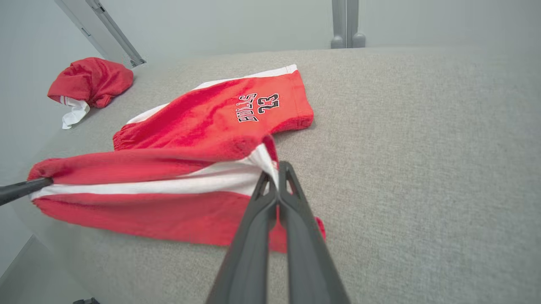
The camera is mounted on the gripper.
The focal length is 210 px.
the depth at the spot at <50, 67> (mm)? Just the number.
714
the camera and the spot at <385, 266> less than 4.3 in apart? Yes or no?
no
